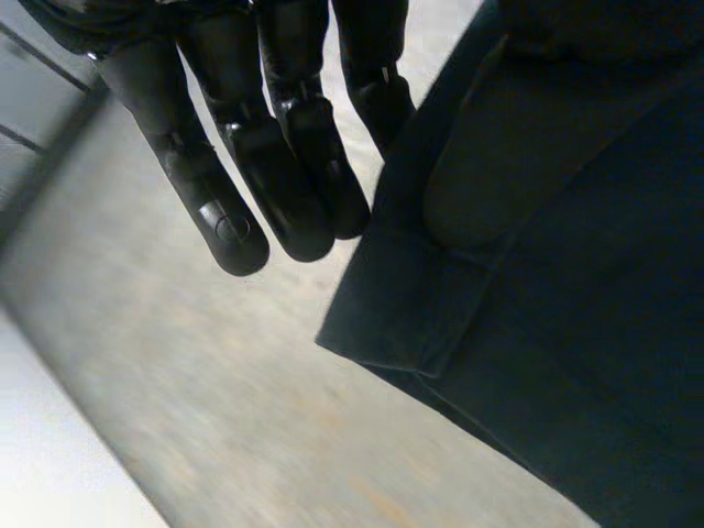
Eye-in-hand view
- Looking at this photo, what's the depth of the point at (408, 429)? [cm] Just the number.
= 54.8
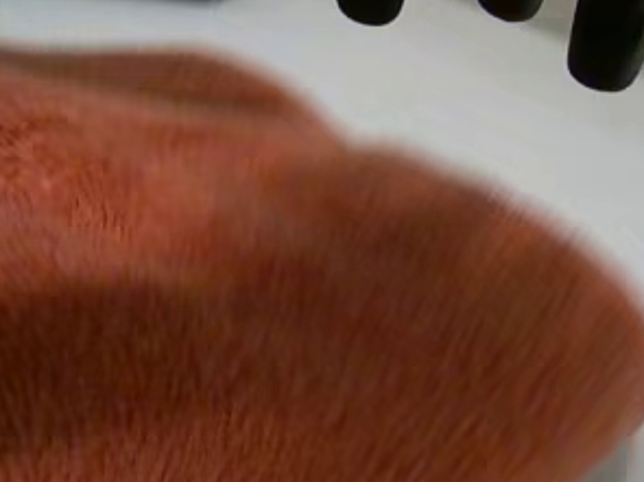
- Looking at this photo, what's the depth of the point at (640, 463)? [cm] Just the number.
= 22.6
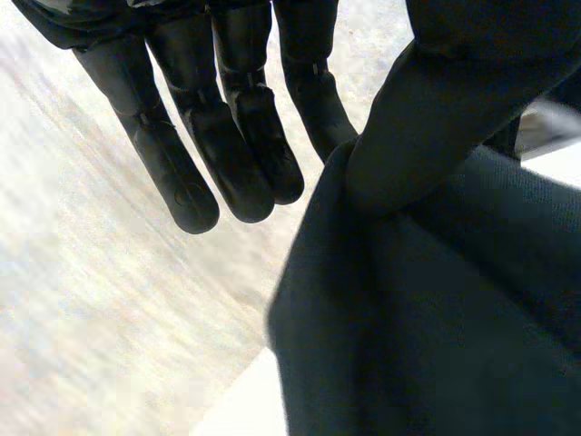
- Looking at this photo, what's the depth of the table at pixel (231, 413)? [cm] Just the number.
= 52.4
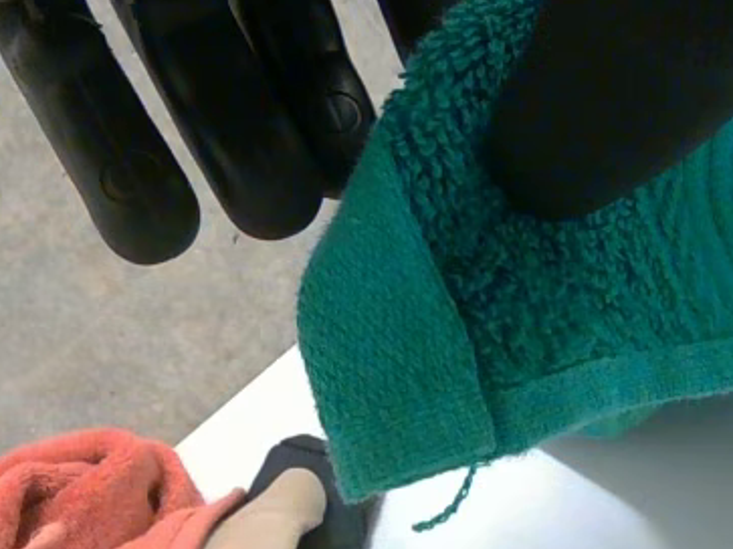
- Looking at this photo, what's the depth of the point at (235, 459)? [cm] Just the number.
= 54.8
